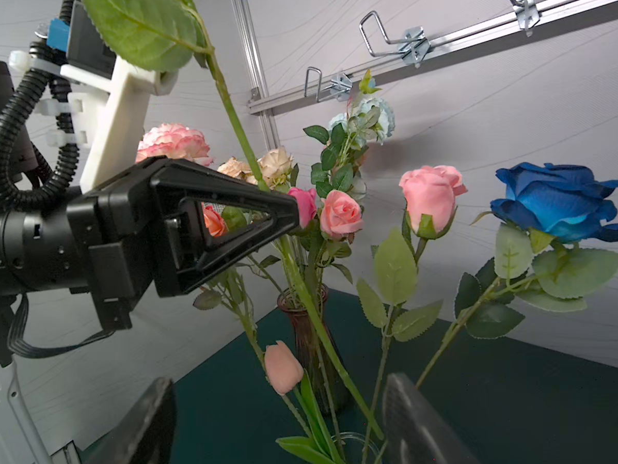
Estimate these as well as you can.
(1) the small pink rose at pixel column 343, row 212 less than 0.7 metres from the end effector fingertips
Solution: Yes
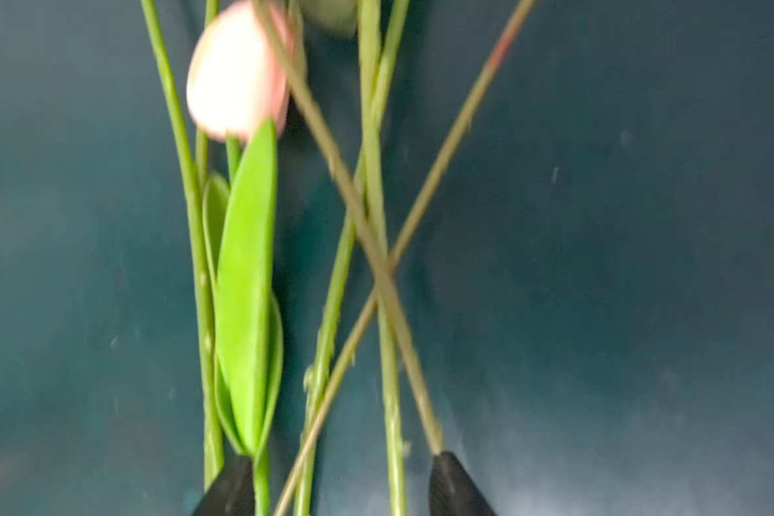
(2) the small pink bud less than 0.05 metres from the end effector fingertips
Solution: No
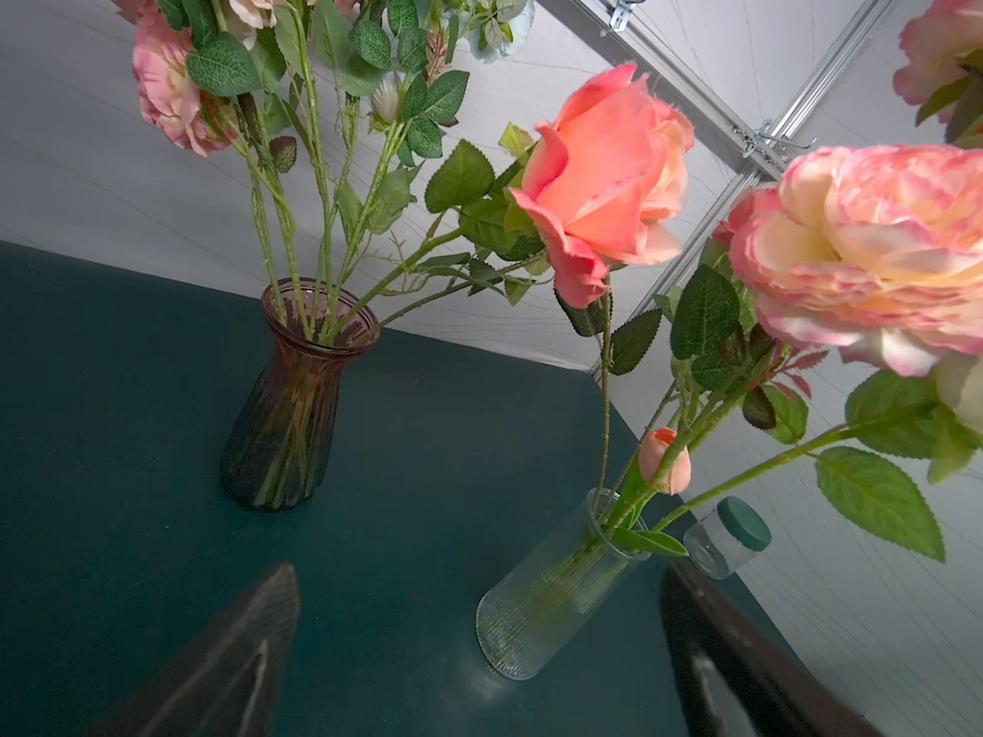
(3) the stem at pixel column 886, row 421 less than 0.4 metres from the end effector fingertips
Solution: Yes
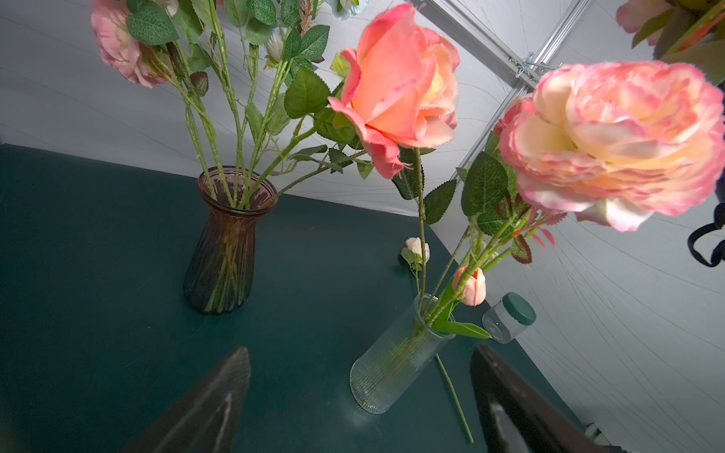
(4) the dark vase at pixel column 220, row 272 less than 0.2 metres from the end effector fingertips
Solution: No
